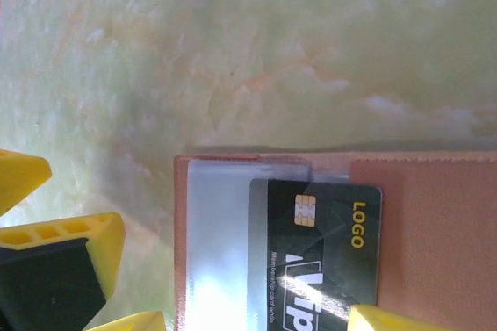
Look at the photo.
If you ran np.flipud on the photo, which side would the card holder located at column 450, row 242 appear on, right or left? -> Right.
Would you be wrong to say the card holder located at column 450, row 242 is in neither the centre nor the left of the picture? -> No.
